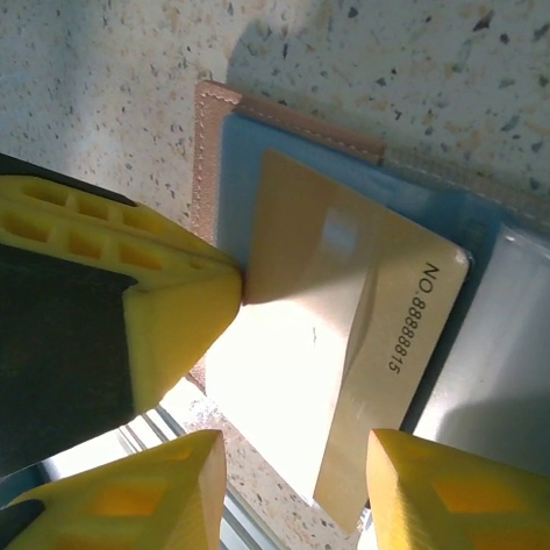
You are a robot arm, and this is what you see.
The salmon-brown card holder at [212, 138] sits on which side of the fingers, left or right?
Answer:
left
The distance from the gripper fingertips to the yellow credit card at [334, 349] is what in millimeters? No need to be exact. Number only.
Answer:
24
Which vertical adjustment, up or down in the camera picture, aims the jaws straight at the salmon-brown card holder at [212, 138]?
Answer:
up
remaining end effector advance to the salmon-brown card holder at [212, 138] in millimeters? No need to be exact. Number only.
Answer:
64
